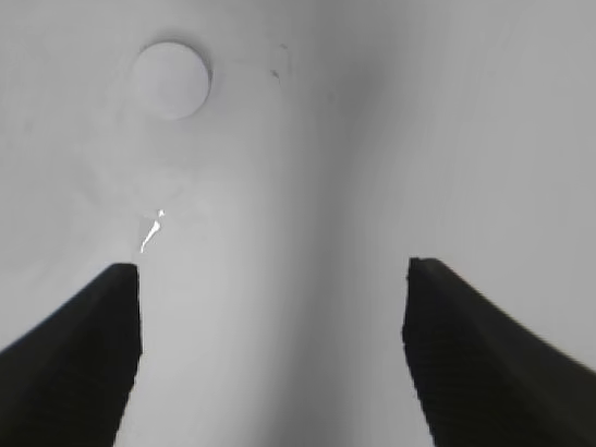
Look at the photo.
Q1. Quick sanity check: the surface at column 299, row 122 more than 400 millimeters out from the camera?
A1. No

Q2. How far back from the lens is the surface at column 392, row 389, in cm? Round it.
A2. 33

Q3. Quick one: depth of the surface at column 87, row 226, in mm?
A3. 285

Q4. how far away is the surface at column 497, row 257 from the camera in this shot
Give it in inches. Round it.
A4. 12

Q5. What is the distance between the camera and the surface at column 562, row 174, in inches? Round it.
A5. 12

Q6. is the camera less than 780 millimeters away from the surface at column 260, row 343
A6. Yes

